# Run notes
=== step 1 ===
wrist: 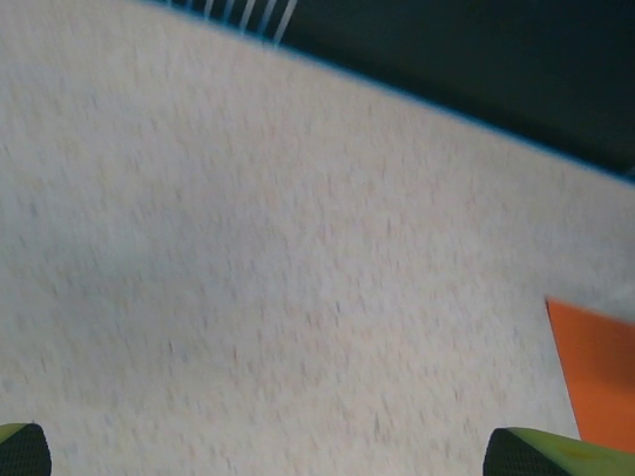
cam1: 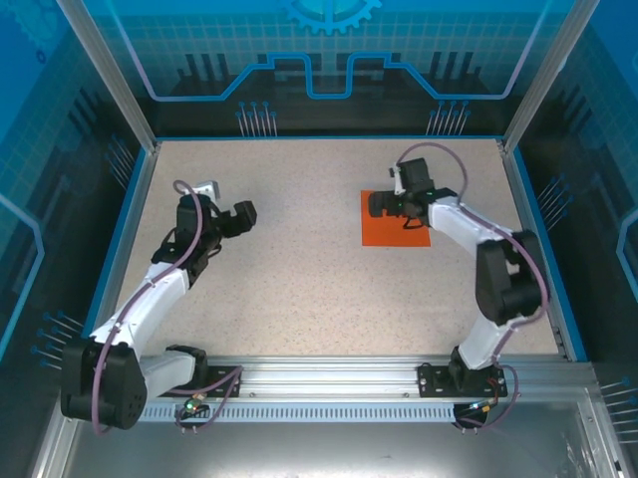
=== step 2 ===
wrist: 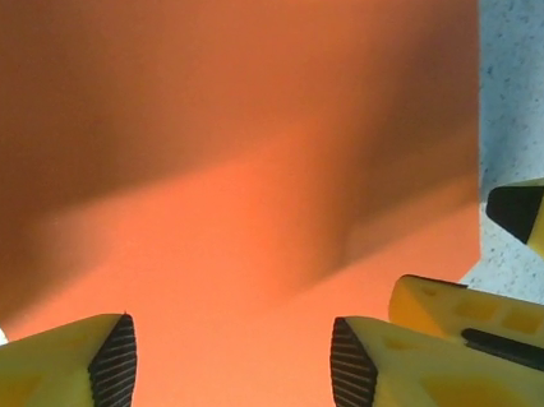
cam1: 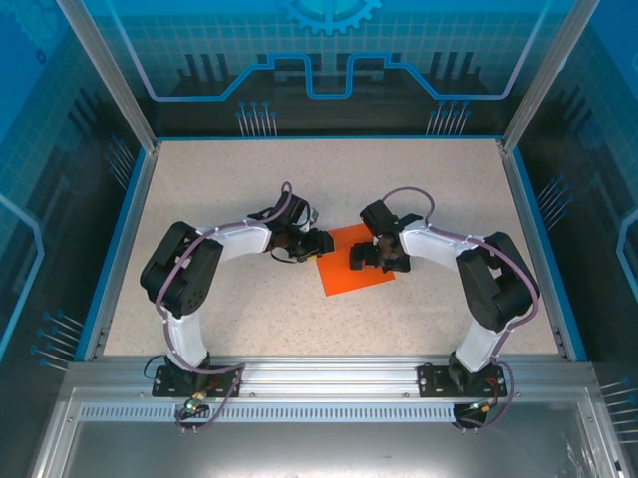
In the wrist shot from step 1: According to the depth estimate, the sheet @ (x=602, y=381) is 391 millimetres from the camera.
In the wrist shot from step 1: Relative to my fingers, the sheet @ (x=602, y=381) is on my right.
